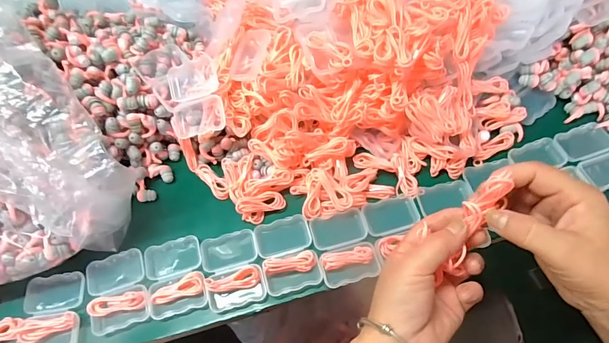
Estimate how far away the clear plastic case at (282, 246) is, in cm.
37.0
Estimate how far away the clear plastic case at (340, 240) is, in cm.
36.8
